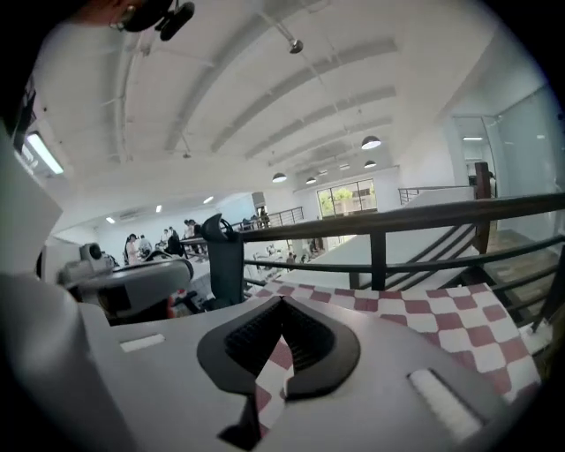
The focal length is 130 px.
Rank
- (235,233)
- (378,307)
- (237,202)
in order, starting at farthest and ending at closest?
(237,202) > (235,233) > (378,307)

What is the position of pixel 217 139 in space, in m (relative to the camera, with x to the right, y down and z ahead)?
(-1.857, -2.635, 3.262)

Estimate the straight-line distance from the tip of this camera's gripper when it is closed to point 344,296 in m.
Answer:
0.48

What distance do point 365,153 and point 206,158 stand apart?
582.6cm

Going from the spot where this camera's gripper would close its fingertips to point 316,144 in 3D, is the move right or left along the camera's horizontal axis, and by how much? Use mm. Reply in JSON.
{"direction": "right", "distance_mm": 1276}

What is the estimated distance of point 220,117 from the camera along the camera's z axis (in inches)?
97.83

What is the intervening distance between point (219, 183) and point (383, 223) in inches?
181.39

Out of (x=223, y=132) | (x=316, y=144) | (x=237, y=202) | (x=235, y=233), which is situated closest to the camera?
(x=235, y=233)

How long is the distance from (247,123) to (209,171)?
1938 millimetres

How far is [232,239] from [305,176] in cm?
598.8

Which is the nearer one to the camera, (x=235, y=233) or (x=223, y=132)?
(x=235, y=233)

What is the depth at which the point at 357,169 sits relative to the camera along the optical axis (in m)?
4.73

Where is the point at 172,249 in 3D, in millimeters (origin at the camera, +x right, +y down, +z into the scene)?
(-1790, 340, 1837)

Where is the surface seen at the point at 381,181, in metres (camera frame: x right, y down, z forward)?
(4.038, -1.902, 4.438)

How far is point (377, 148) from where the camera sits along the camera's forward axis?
400.5 centimetres

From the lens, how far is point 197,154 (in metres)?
3.37

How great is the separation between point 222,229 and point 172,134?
3554mm

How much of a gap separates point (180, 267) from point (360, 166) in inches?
243.05

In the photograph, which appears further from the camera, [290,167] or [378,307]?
[290,167]

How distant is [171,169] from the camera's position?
9.879 feet

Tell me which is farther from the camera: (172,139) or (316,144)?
(316,144)

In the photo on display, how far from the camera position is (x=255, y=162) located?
4847mm

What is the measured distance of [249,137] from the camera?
3.57 metres

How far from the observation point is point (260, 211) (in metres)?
5.51

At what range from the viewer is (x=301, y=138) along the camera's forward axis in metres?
3.99

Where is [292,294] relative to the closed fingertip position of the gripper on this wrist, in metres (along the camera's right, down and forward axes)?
(0.058, 0.238, 0.448)

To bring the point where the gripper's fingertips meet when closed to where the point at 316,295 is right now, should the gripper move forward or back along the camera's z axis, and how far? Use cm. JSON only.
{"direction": "forward", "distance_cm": 40.2}
